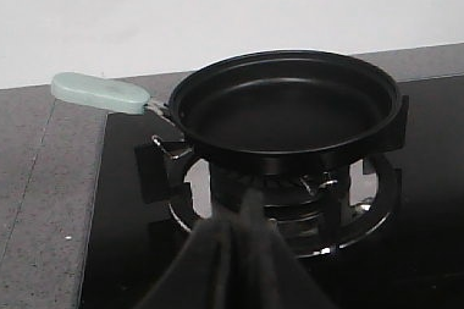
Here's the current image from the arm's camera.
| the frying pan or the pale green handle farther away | the frying pan |
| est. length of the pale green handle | 6.3cm |
